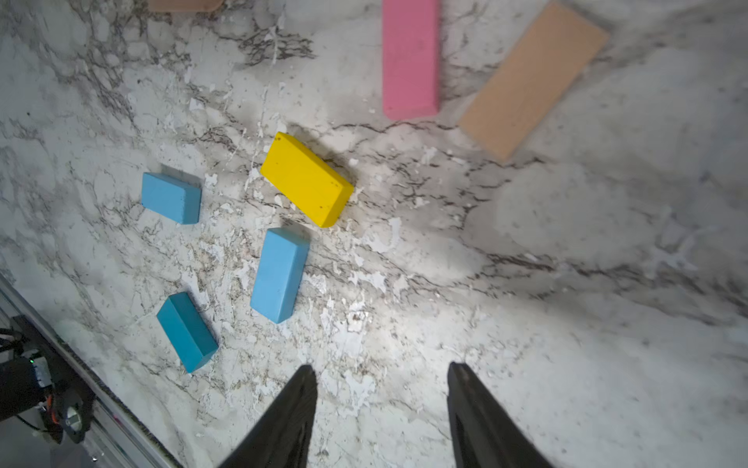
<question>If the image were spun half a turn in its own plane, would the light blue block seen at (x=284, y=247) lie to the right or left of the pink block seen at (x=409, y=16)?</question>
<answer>right</answer>
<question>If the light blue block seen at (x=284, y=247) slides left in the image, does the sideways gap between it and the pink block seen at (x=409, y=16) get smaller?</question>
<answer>no</answer>
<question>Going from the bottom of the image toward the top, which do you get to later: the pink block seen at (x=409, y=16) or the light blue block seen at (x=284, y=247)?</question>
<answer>the pink block</answer>
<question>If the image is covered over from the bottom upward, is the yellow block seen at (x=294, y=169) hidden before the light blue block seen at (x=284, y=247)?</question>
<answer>no</answer>
